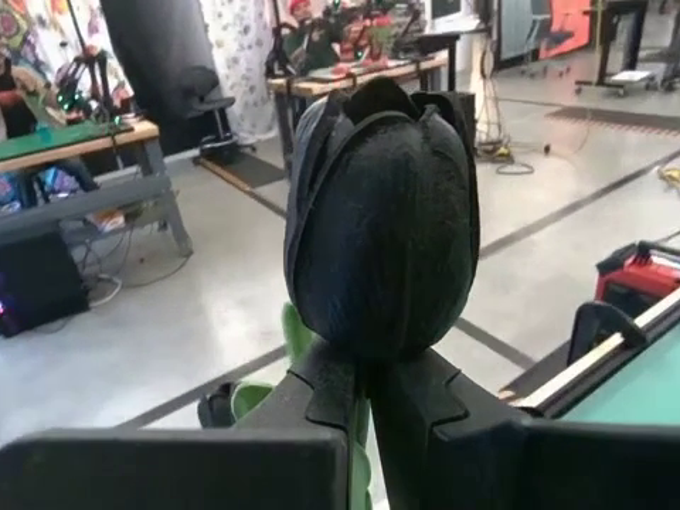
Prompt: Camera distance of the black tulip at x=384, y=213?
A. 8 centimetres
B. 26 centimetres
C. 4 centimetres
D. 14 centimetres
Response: A

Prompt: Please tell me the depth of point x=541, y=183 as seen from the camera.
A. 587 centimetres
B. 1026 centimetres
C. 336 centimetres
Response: C

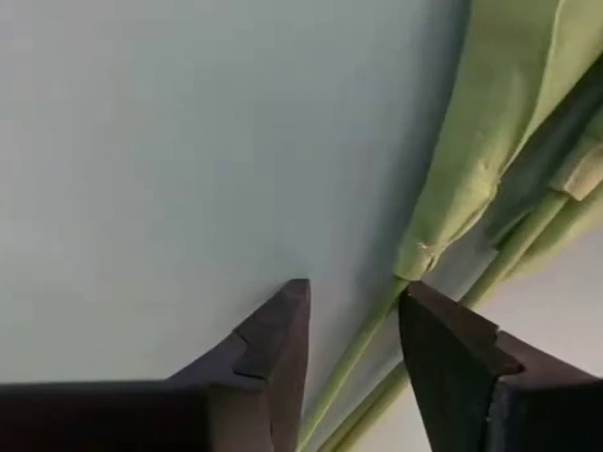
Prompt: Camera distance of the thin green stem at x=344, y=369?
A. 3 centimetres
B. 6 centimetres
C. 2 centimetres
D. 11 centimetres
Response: D

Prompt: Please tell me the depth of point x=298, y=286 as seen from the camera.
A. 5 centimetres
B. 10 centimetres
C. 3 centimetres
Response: B

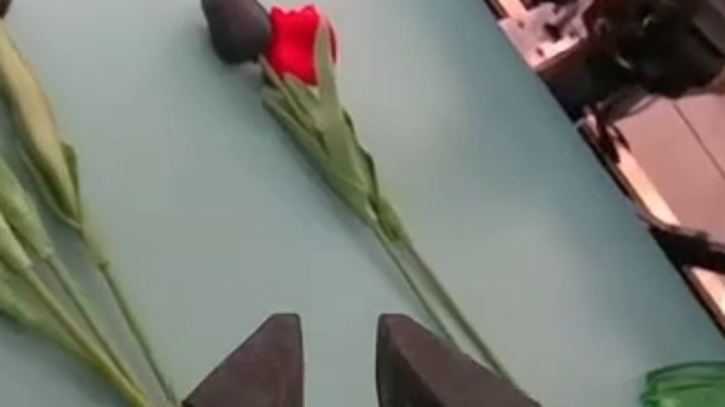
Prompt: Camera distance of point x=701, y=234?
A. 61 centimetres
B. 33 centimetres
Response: A

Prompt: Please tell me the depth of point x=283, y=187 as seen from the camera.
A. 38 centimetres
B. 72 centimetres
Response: A

